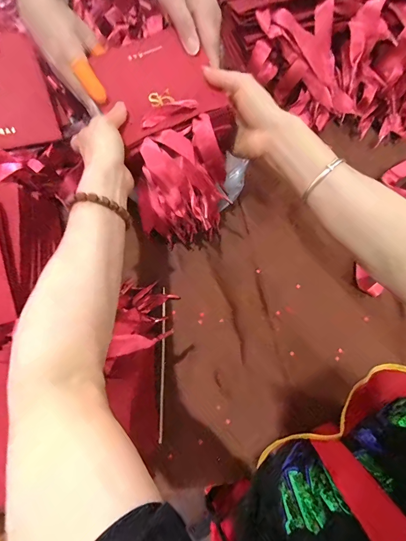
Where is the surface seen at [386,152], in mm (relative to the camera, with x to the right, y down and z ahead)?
(281, -181, 430)

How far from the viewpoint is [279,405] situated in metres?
0.358

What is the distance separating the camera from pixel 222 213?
409 millimetres

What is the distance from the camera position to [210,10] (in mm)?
325

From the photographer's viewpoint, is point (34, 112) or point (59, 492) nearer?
point (59, 492)

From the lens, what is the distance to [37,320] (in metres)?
0.198

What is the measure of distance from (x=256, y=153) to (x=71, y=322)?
0.264 meters

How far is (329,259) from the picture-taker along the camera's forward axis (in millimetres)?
396

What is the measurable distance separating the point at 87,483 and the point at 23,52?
1.554ft

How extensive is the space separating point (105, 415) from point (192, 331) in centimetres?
19.9

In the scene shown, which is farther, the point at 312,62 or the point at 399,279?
the point at 312,62

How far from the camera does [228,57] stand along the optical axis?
405 millimetres

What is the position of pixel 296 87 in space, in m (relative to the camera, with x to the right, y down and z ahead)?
(0.126, -0.246, 0.376)

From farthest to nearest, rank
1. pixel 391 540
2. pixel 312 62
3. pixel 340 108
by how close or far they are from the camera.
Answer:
pixel 340 108 → pixel 312 62 → pixel 391 540

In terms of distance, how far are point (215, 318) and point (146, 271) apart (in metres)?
0.116

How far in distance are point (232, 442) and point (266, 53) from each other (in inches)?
19.16

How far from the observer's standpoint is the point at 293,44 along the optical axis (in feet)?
1.114

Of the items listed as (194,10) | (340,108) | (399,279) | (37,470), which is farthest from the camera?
(340,108)

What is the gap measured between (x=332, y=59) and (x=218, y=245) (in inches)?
10.96

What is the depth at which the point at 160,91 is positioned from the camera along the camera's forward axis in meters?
0.333

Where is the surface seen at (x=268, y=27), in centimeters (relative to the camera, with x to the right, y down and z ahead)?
(7.7, -28.8, 33.3)

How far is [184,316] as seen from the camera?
38.4 cm

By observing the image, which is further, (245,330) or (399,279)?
(245,330)
